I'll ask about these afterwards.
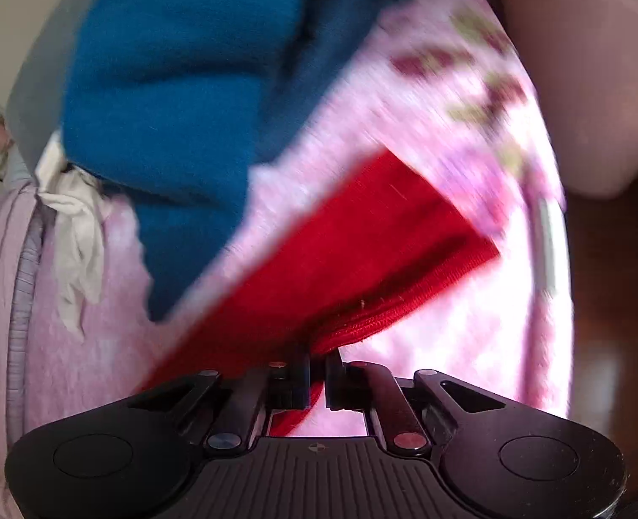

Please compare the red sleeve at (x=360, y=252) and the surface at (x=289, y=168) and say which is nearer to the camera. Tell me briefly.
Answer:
The red sleeve at (x=360, y=252) is closer to the camera.
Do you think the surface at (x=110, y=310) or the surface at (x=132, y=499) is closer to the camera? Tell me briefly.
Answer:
The nearer one is the surface at (x=132, y=499).
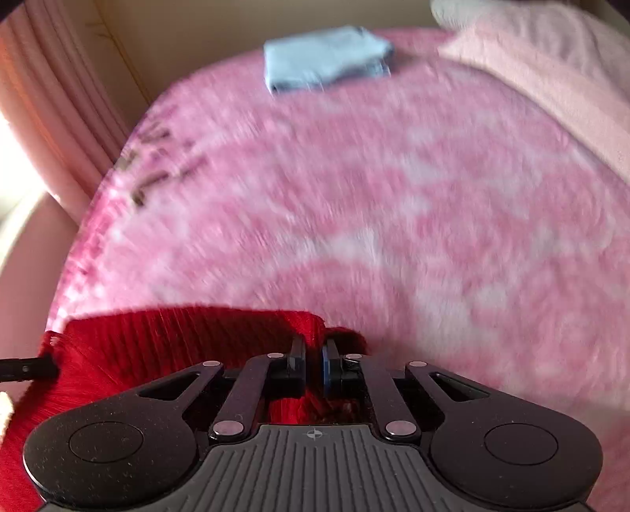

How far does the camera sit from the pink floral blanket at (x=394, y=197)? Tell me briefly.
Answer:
It's roughly 22.5 cm from the lens.
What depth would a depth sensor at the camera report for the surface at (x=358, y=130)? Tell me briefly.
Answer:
Close to 29.6 cm.
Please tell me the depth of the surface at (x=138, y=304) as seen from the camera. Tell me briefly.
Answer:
It's about 20.2 cm away.
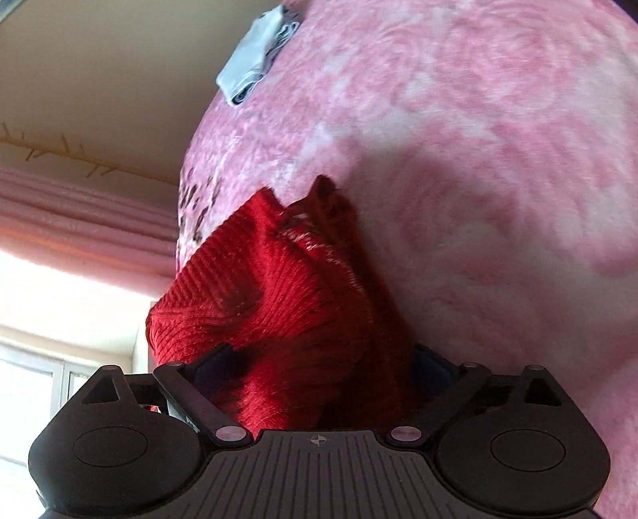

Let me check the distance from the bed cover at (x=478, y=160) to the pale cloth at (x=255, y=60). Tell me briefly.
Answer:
I get 46.6 cm.
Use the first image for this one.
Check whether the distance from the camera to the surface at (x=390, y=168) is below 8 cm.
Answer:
no
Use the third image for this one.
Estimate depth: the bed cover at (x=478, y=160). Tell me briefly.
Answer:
Close to 12.6 cm.
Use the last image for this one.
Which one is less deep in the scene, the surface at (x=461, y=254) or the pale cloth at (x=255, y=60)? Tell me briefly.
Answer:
The closer one is the surface at (x=461, y=254).
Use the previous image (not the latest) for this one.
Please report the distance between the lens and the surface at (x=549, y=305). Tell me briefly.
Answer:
Looks like 14.6 cm.
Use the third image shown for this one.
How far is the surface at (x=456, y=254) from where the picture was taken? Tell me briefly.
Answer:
Maybe 13.2 cm.
